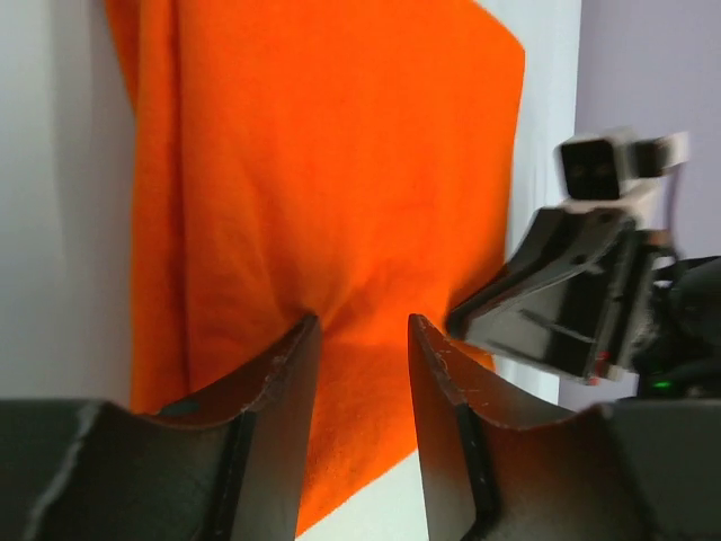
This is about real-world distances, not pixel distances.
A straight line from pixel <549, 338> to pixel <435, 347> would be sixteen centimetres long.
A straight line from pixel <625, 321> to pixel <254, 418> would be twenty-four centimetres long.
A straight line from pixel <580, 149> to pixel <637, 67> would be thirty-five centimetres long.
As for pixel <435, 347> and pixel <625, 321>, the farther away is pixel <625, 321>.
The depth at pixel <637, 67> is fifty-three centimetres.
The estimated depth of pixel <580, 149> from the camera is twenty-nine centimetres.
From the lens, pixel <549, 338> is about twenty-four centimetres away.
